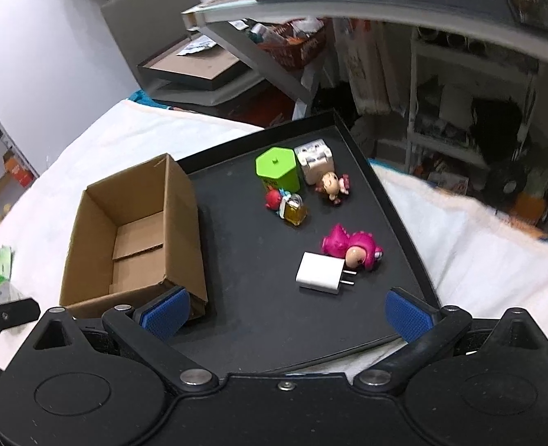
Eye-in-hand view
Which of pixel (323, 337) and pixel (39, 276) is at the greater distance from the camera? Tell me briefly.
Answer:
Pixel (39, 276).
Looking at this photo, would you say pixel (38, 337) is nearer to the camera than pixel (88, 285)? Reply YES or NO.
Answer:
YES.
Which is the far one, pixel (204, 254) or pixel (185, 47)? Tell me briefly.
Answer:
pixel (185, 47)
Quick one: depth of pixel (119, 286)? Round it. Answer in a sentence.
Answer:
It's roughly 37 centimetres from the lens.
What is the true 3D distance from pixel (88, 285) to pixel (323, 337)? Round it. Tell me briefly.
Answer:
approx 29 centimetres
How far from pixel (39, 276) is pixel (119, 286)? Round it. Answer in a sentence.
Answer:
It's about 24 centimetres.
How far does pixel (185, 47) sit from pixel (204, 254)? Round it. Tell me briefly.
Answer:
About 80 centimetres.
